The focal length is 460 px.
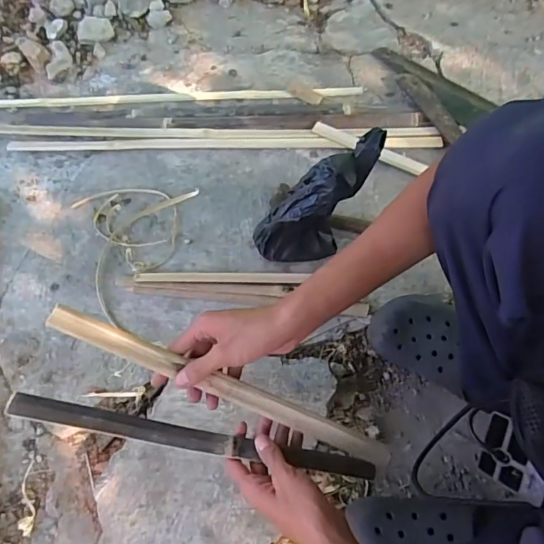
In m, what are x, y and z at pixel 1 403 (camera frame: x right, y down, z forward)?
(-0.428, 0.208, 0.734)

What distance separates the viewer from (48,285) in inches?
32.68

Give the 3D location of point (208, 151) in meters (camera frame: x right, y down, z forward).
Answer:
(-0.129, -0.246, 0.953)

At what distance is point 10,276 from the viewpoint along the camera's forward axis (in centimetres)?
84.3

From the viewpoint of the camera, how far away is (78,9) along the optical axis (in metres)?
1.181

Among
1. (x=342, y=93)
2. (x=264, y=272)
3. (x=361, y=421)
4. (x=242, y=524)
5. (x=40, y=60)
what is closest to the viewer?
(x=242, y=524)

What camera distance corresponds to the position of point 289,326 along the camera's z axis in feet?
1.563

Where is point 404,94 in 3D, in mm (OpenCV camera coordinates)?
(279, -372, 978)

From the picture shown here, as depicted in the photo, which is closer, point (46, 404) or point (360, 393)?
point (46, 404)

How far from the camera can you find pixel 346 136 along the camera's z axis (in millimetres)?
947

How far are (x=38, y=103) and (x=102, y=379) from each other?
2.291 feet

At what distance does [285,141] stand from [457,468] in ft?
2.175

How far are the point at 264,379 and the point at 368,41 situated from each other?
828 millimetres

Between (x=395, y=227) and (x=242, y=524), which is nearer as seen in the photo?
(x=395, y=227)

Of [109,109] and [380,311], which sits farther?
[109,109]

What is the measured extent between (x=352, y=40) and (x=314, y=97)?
0.205 meters

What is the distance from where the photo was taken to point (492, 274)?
35.2 centimetres

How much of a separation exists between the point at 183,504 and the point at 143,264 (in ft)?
1.330

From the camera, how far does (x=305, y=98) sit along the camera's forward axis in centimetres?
100.1

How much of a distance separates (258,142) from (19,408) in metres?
0.660

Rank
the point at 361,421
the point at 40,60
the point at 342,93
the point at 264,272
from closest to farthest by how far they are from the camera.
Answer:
the point at 361,421 → the point at 264,272 → the point at 342,93 → the point at 40,60

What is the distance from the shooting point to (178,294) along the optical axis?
2.600 feet

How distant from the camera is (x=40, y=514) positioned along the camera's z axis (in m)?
0.653
